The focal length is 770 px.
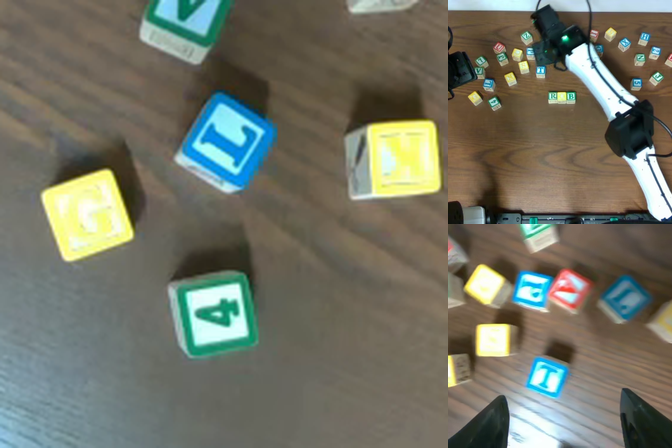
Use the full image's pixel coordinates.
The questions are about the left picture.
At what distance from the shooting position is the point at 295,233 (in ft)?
1.161

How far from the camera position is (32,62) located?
13.19 inches

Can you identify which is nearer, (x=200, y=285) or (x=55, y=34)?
(x=200, y=285)

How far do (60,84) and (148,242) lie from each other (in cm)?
8.0

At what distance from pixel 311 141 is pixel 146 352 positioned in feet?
0.398

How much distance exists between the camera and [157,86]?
344 mm

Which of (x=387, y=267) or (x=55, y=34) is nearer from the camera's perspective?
(x=55, y=34)

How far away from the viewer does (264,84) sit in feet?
1.158

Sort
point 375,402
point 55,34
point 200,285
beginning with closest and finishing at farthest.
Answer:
1. point 200,285
2. point 55,34
3. point 375,402

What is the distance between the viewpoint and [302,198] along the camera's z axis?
35.5cm

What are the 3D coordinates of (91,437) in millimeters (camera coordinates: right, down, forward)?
(-59, 95, 336)

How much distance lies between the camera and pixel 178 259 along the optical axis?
34.4cm

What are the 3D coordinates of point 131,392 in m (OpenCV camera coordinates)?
(-0.042, 0.075, 0.339)

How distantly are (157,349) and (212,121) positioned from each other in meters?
0.104

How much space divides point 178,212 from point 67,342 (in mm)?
76

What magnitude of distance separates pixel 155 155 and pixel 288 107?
64 mm

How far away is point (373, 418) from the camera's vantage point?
35.8cm

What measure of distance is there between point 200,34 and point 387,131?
8.8cm

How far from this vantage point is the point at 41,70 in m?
0.336

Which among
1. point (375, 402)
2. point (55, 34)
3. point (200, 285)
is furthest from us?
point (375, 402)

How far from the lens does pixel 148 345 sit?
1.119 ft

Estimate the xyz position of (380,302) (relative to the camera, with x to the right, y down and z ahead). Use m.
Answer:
(0.071, 0.036, 0.360)

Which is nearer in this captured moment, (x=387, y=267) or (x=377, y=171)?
(x=377, y=171)
